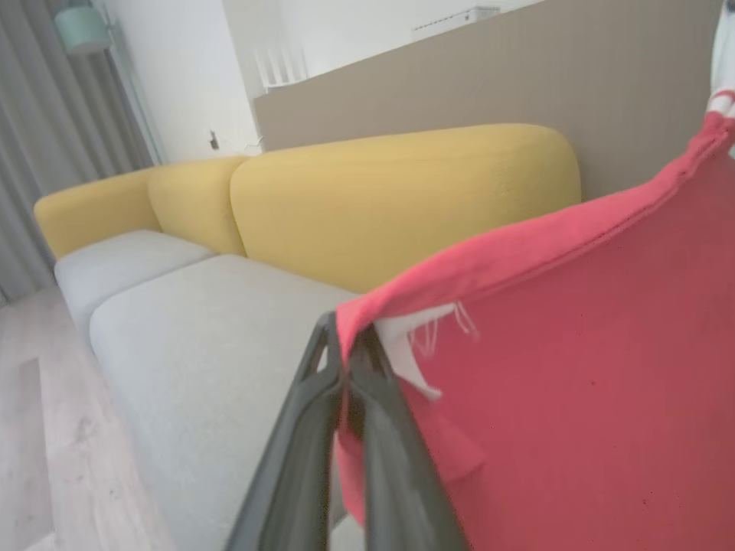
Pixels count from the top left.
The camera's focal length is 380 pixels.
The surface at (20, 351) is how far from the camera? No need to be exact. The depth at the surface at (20, 351) is 1.7m.
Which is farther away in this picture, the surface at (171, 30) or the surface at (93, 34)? Between the surface at (93, 34) and the surface at (171, 30), the one that lies farther from the camera is the surface at (93, 34).
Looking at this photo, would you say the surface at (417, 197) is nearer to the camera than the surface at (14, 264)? Yes.
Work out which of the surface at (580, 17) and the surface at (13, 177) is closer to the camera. Depth-wise, of the surface at (580, 17) and the surface at (13, 177), the nearer is the surface at (580, 17).
